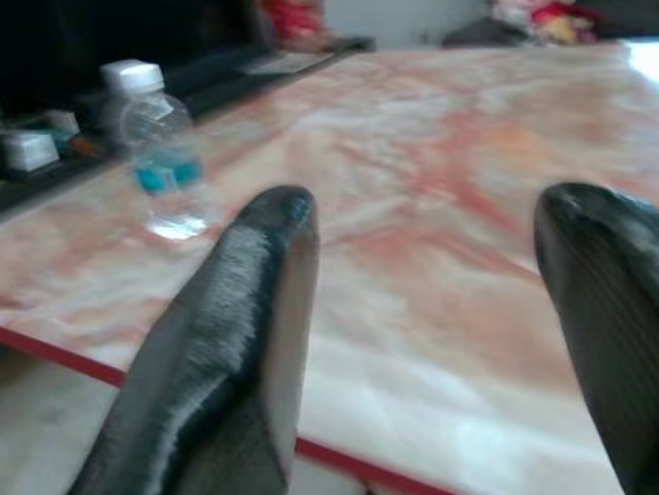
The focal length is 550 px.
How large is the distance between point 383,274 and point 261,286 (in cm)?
30.8

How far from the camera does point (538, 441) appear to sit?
237 mm

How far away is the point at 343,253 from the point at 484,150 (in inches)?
8.56

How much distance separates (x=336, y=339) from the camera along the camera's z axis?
1.041 ft

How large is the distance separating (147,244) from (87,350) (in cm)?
13.4

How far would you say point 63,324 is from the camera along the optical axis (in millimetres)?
379

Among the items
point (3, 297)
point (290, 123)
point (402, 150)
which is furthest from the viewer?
point (290, 123)

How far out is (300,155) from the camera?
598 mm

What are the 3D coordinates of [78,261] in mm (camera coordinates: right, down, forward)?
(-203, 11, 457)

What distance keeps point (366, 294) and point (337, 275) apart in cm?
3.2

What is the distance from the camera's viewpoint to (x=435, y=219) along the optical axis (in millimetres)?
423

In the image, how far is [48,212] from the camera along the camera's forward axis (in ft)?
1.853

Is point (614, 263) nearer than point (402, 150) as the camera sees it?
Yes

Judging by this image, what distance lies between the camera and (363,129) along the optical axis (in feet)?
2.108

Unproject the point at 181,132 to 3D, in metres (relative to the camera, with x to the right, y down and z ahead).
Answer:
(-0.114, -0.089, 0.430)

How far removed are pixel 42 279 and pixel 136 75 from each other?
0.570 feet

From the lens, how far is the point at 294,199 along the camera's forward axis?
0.087 m

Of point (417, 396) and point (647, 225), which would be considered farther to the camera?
point (417, 396)

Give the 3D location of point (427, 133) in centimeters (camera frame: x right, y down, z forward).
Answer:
(10.6, -12.5, 59.9)

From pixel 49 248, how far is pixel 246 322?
0.487 m

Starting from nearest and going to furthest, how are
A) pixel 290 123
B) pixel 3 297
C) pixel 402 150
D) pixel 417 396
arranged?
pixel 417 396 < pixel 3 297 < pixel 402 150 < pixel 290 123

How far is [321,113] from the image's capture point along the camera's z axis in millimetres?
738
